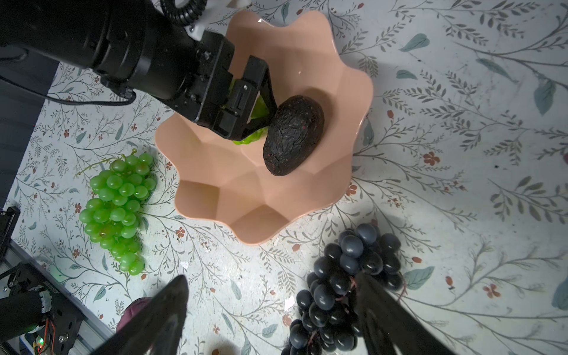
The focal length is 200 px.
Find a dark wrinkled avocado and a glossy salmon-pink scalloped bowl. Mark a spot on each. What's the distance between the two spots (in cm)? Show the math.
Dark wrinkled avocado: pixel (293, 134), depth ≈ 21.2 cm
Glossy salmon-pink scalloped bowl: pixel (245, 200), depth ≈ 25.4 cm
Difference across the image ≈ 9.0 cm
Depth difference = 25.4 − 21.2 = 4.2 cm
Total distance = √(difference across the image² + depth difference²) = √(9.0² + 4.2²) = 9.9 cm
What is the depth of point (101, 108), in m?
0.404
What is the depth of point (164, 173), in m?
0.328
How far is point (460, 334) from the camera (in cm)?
19.0
